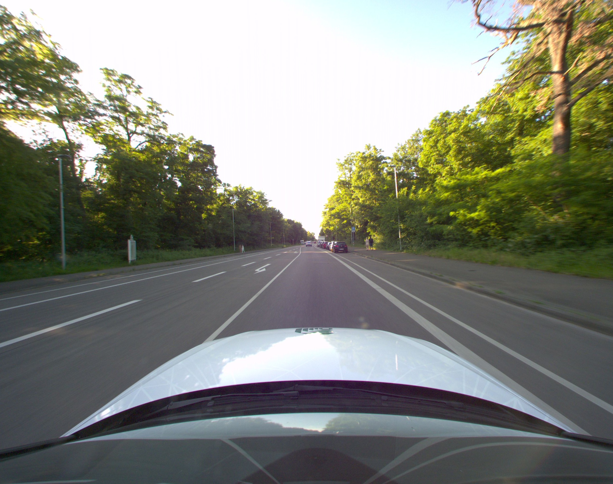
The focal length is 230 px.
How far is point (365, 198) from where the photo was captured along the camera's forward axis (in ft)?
118

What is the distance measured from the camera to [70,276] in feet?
50.3

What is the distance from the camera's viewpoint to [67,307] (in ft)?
20.7

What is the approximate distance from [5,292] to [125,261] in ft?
44.4

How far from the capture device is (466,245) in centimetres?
1441

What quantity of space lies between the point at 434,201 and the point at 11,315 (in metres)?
21.9

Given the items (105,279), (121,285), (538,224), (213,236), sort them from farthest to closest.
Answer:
(213,236)
(105,279)
(538,224)
(121,285)

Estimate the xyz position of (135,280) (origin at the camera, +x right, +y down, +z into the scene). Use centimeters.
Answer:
(-876, 196, 1145)

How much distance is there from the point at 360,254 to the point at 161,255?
23.0 m

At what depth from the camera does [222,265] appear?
16823 mm

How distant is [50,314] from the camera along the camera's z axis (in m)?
5.64

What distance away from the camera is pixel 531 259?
9192mm

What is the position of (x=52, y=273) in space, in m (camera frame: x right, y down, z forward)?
(-17.62, 2.21, 15.66)

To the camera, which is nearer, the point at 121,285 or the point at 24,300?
the point at 24,300

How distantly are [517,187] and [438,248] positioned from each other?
6642 millimetres

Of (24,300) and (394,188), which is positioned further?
(394,188)

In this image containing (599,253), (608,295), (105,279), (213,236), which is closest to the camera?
(608,295)

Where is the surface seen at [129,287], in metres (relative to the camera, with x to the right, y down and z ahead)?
(-7.13, 1.83, 9.04)

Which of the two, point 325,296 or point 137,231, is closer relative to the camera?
point 325,296

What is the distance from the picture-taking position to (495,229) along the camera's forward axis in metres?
13.0

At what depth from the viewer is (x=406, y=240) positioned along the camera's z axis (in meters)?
22.3

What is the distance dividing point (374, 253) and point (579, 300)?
1827 centimetres

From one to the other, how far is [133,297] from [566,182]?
1630cm
